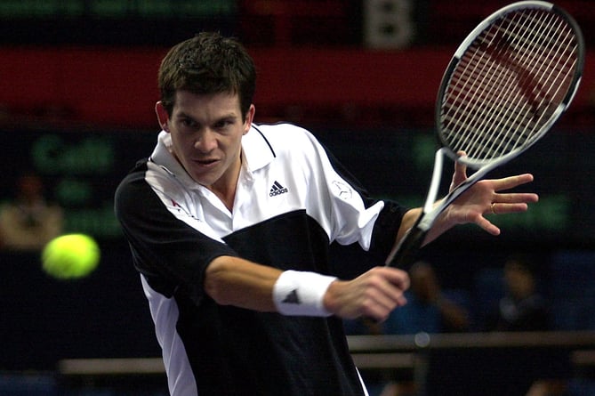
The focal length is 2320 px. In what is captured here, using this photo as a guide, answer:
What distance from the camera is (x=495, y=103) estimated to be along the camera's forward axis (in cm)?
867

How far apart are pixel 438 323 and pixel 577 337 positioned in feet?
11.1

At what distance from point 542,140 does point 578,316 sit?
1487 millimetres

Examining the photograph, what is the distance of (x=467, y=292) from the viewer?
62.6 ft

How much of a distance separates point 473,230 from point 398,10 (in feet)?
13.2

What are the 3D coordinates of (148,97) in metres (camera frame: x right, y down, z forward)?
(-1.43, -0.97, 22.23)

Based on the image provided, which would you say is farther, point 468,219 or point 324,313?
point 468,219

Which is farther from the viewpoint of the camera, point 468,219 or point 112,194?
point 112,194

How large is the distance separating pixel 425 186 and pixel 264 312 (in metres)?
12.1

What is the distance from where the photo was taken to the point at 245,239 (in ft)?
23.1

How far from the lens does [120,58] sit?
22187 mm

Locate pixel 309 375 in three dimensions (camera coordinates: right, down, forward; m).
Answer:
(0.04, 0.54, 7.03)

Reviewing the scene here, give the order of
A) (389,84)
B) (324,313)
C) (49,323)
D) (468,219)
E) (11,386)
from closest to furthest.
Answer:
(324,313)
(468,219)
(11,386)
(49,323)
(389,84)

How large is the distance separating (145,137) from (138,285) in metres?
2.01

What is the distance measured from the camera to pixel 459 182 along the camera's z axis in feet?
24.5

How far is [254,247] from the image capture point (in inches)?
277

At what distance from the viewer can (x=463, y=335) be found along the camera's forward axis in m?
14.4

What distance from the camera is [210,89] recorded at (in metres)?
6.62

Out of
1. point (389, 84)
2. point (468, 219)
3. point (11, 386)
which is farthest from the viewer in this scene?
point (389, 84)

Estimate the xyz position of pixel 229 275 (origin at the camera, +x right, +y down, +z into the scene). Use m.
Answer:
(-0.19, 0.21, 6.38)

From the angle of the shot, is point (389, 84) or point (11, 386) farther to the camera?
point (389, 84)

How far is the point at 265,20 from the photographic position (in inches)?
898

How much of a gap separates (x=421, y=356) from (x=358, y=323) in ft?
13.7
